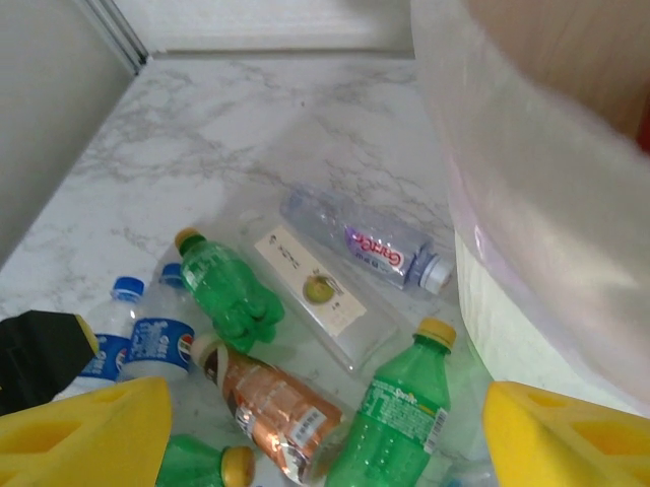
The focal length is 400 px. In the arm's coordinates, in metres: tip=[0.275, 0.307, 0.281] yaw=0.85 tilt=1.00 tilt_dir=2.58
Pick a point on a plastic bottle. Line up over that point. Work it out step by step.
Plastic bottle: pixel (400, 416)
Spot straight below the gripper: (406, 460)
Error right in the picture: about 0.000 m
Error up in the picture: about 0.028 m
Picture right, in the arm's axes = (cos(yaw), sin(yaw)) = (cos(0.85), sin(0.85)) = (0.660, 0.751)
Picture up, in the arm's axes = (-sin(yaw), cos(yaw)) = (-0.751, 0.660)
Move = error right * picture right + error up * picture up = 0.000 * (0.660, 0.751) + 0.028 * (-0.751, 0.660) = (-0.021, 0.018) m
Target = tip + move = (0.275, 0.307) + (-0.021, 0.018) = (0.254, 0.325) m
Distance to move = sqrt((-0.021)^2 + 0.018^2) = 0.028 m
Lined up before moving (within 0.02 m)? 0.028 >= 0.02, so no
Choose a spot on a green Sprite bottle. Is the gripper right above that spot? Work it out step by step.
Green Sprite bottle: pixel (245, 309)
Spot straight below the gripper: (406, 460)
Error right in the picture: about -0.127 m
Error up in the picture: about 0.119 m
Picture right, in the arm's axes = (cos(yaw), sin(yaw)) = (cos(0.85), sin(0.85)) = (0.660, 0.751)
Picture up, in the arm's axes = (-sin(yaw), cos(yaw)) = (-0.751, 0.660)
Move = error right * picture right + error up * picture up = -0.127 * (0.660, 0.751) + 0.119 * (-0.751, 0.660) = (-0.173, -0.017) m
Target = tip + move = (0.275, 0.307) + (-0.173, -0.017) = (0.102, 0.290) m
Distance to move = sqrt((-0.173)^2 + (-0.017)^2) = 0.174 m
Lined up (within 0.02 m)? 0.174 >= 0.02, so no
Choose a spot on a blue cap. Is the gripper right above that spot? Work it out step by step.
Blue cap: pixel (127, 288)
Spot straight below the gripper: (406, 460)
Error right in the picture: about -0.276 m
Error up in the picture: about 0.165 m
Picture right, in the arm's axes = (cos(yaw), sin(yaw)) = (cos(0.85), sin(0.85)) = (0.660, 0.751)
Picture up, in the arm's axes = (-sin(yaw), cos(yaw)) = (-0.751, 0.660)
Move = error right * picture right + error up * picture up = -0.276 * (0.660, 0.751) + 0.165 * (-0.751, 0.660) = (-0.306, -0.098) m
Target = tip + move = (0.275, 0.307) + (-0.306, -0.098) = (-0.031, 0.209) m
Distance to move = sqrt((-0.306)^2 + (-0.098)^2) = 0.321 m
Lined up (within 0.02 m)? 0.321 >= 0.02, so no
